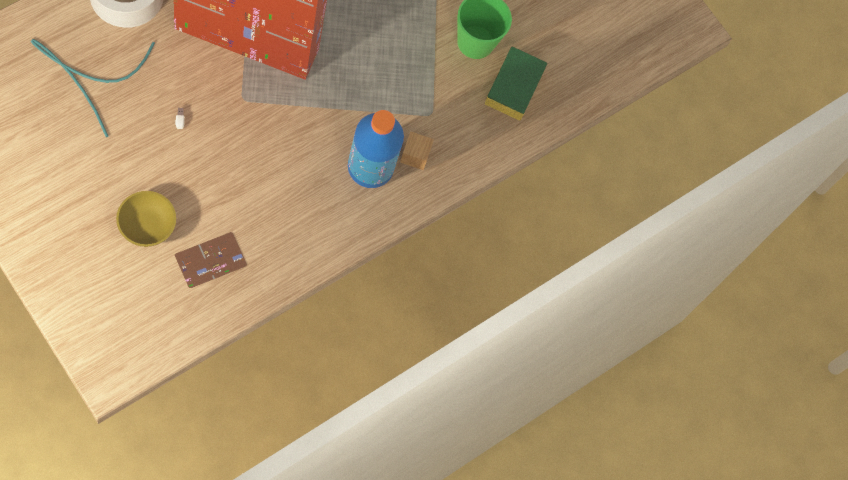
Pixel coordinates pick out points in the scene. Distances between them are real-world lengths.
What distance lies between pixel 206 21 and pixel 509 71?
17.30 inches

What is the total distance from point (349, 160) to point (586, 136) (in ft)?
3.597

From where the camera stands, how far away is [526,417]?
2.881 meters

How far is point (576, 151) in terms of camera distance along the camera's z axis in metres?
3.213

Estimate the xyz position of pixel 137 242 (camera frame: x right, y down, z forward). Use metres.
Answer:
(-0.389, 0.003, 2.158)

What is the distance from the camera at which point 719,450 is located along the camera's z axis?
3045 mm

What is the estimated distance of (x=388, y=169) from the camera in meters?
2.194

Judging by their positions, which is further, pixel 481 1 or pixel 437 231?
pixel 437 231

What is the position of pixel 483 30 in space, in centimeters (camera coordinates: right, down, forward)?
(8.8, -30.9, 234.8)

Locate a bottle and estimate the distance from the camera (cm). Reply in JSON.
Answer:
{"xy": [375, 149], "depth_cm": 213.1}

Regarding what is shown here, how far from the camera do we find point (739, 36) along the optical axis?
3.353 meters

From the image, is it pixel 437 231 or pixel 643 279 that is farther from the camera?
pixel 437 231

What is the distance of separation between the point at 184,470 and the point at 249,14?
3.448ft

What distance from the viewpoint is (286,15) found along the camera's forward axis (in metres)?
2.126

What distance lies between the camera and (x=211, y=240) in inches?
86.12

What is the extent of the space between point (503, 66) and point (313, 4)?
1.152 ft

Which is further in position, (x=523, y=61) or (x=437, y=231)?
(x=437, y=231)

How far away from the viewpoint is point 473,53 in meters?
2.313
